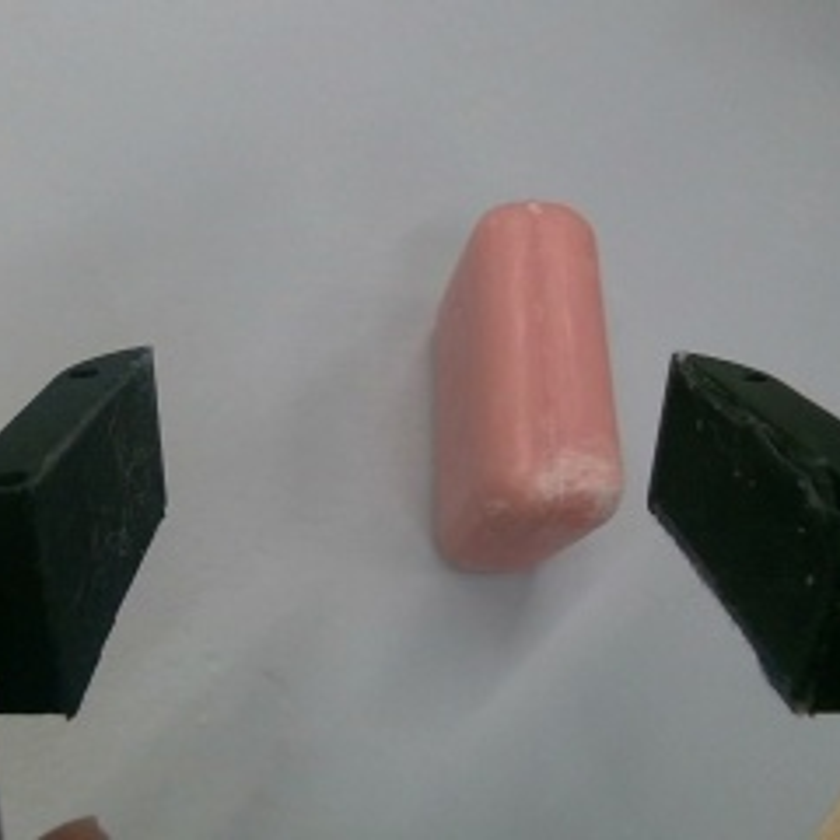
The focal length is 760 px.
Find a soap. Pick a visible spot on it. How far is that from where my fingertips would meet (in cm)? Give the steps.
Where the fingertips would meet: at (394, 387), depth ≈ 10.8 cm
Soap: at (526, 463), depth ≈ 14.7 cm
Forward = object depth - fingertip depth = 14.7 - 10.8 = 3.9 cm
Right of the fingertips ≈ 2.7 cm
Down from the fingertips ≈ 1.3 cm
Total distance = √(forward² + right² + down²) = √(3.9² + 2.7² + 1.3²) = 4.9 cm
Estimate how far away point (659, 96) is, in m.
0.267
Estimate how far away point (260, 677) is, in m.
0.173
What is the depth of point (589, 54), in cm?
27.2
